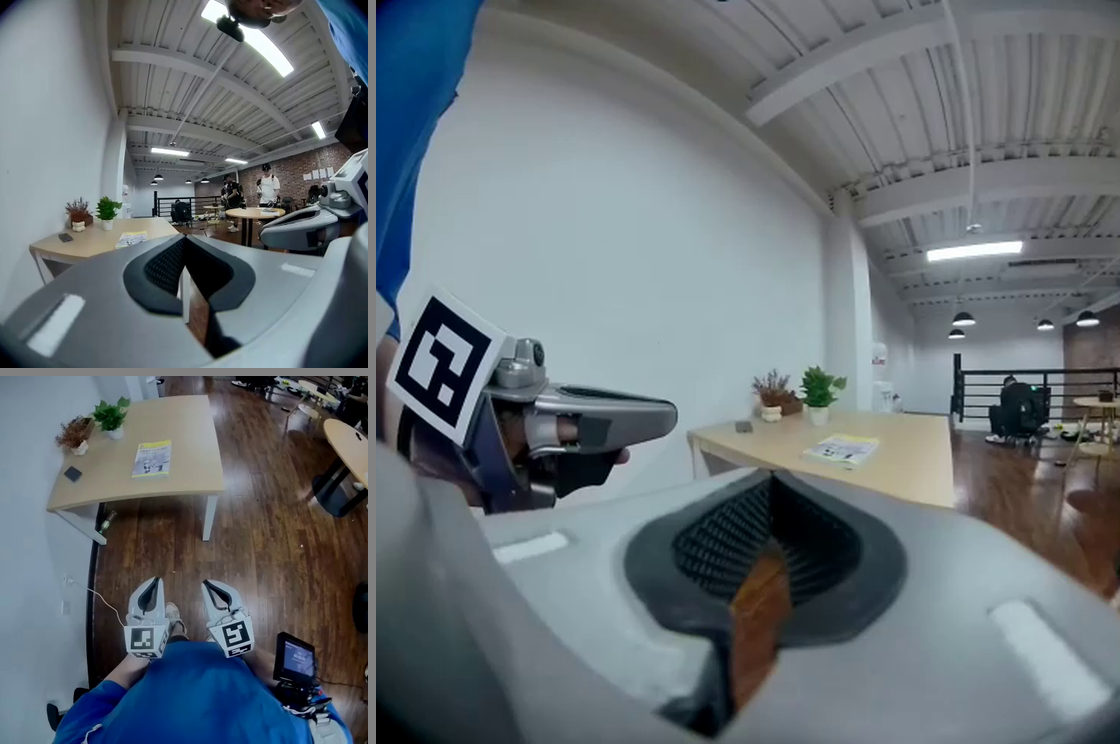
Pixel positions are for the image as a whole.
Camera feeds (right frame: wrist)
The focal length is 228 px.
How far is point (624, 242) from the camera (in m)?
0.796
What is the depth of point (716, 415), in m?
1.142
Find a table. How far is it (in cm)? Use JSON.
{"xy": [911, 467], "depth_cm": 57.1}
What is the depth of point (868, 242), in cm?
337.2
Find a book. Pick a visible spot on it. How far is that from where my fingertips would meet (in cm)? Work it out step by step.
Where the fingertips would meet: at (764, 463), depth ≈ 10.7 cm
Book: at (842, 453), depth ≈ 69.7 cm
Forward = object depth − fingertip depth = 69.7 − 10.7 = 59.0 cm
Right of the fingertips ≈ 21.3 cm
Down from the fingertips ≈ 26.7 cm
Total distance = √(forward² + right² + down²) = √(59.0² + 21.3² + 26.7²) = 68.2 cm
